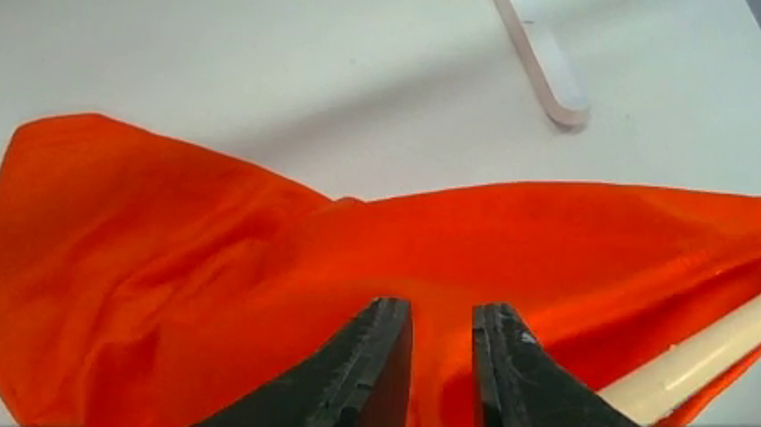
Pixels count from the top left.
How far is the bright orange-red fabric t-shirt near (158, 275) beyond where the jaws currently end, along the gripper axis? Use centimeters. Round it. 17 centimeters
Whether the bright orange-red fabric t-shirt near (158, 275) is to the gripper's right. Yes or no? no
